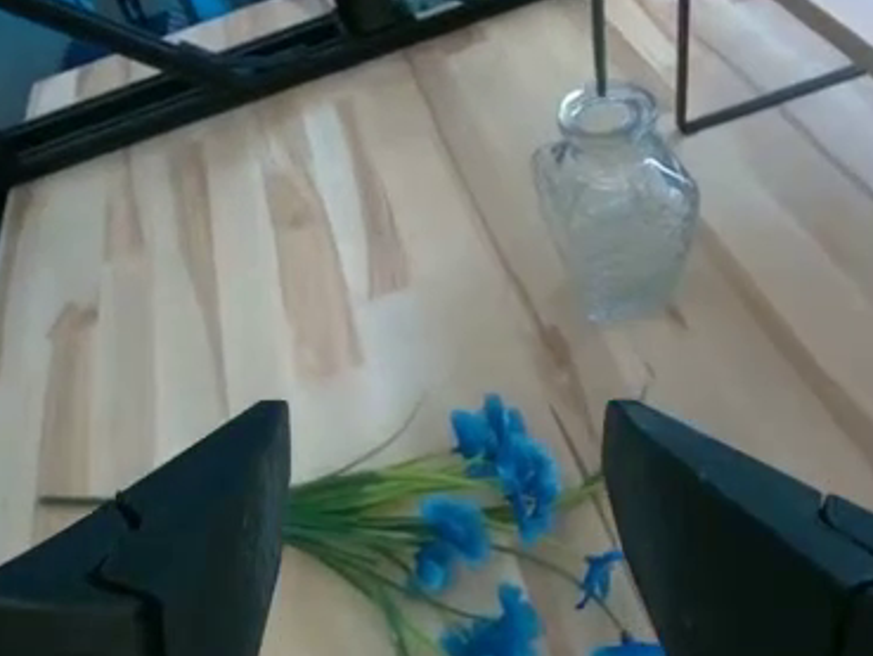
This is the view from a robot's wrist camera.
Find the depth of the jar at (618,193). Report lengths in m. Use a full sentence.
The distance between the lens and the jar at (618,193) is 0.359 meters.
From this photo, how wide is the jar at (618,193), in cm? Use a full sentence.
To fit around the jar at (618,193), the fingers should spread 6.9 centimeters.
